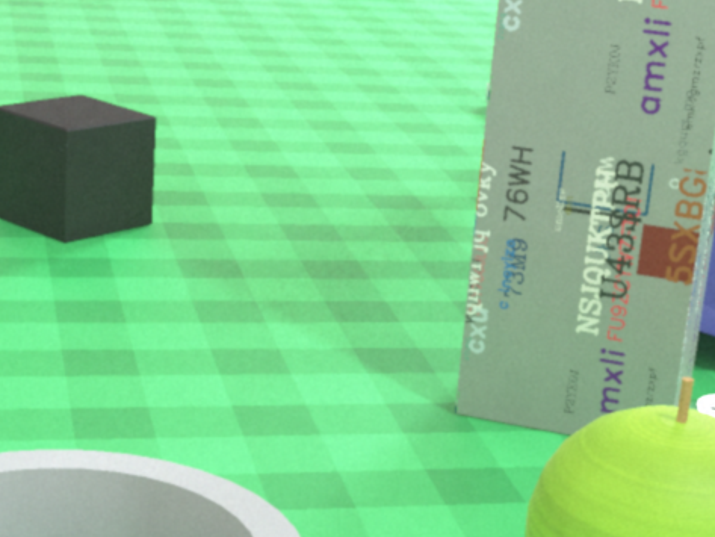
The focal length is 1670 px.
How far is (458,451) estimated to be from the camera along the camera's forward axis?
491 mm

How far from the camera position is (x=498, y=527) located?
0.446 metres

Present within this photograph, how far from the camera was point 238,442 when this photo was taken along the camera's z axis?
1.593 feet

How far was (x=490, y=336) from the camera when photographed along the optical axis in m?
0.507

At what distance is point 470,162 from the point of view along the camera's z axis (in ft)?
2.730

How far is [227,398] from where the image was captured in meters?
0.517

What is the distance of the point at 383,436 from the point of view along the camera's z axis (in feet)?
1.633

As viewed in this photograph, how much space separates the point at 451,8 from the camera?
1.306 m
